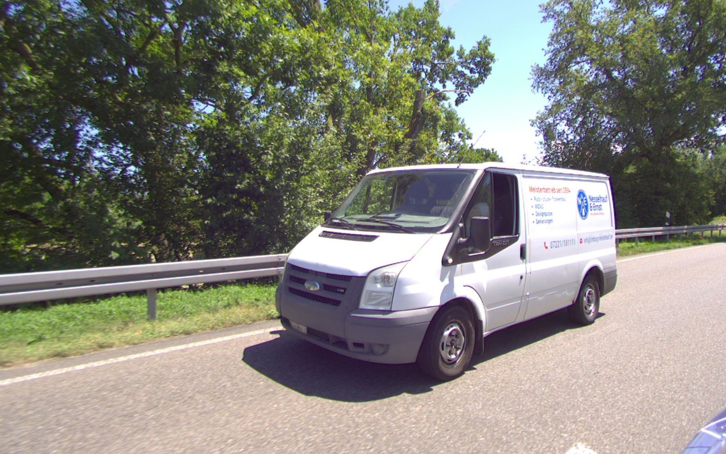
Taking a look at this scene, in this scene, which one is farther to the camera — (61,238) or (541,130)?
(541,130)

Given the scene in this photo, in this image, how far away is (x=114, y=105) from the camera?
8907mm

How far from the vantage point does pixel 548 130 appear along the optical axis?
3138 centimetres

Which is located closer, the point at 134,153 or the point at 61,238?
the point at 61,238

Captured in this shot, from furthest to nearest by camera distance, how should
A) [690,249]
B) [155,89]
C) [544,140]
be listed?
[544,140] → [690,249] → [155,89]

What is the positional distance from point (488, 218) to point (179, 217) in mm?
7487

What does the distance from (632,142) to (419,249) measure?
25600mm

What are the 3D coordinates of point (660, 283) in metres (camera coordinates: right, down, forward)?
(5.74, 1.04, 8.97)

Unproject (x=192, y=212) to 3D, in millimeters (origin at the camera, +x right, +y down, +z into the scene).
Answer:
(-3838, -310, 10114)

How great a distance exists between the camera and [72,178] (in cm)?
918

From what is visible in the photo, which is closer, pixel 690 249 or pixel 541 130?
pixel 690 249

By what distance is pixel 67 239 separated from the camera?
891 centimetres

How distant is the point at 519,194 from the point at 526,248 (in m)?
0.70

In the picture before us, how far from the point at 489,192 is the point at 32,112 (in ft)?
32.0

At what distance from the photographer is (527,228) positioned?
16.1ft

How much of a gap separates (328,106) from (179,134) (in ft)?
11.5

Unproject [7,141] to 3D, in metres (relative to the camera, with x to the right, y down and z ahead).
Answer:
(-7.62, -1.76, 9.46)

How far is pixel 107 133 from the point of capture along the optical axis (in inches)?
380

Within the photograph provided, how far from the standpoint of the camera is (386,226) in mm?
4617

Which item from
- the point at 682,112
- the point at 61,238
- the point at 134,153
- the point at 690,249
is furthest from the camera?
the point at 682,112

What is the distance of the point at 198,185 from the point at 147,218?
4.13ft

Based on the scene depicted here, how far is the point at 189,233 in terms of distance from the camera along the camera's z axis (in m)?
9.99

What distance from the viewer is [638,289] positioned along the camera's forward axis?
8289 millimetres
